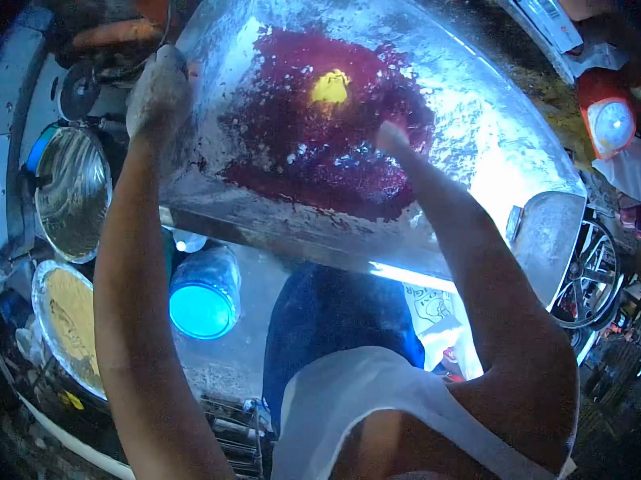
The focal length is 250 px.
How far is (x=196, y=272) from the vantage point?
0.87 metres

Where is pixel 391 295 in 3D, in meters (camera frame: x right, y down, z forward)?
(0.166, 0.129, 0.548)

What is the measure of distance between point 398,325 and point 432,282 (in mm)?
171

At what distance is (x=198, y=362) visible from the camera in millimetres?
1240

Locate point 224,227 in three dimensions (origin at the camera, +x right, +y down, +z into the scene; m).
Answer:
(-0.128, -0.017, 0.313)

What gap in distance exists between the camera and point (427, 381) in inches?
8.29

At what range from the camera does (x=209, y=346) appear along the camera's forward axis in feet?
4.05

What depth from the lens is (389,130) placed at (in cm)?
51.3

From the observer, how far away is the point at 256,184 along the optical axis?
52.0 cm

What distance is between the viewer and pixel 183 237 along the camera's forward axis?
0.83m

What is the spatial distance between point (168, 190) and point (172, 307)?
0.68 meters

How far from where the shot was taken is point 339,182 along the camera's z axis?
569 mm

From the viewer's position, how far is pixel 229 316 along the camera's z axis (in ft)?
2.99

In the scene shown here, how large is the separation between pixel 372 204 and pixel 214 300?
0.69m

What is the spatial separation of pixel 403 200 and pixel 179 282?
2.712 ft

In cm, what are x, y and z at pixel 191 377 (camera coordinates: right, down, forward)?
(-84.3, 89.4, 125.9)
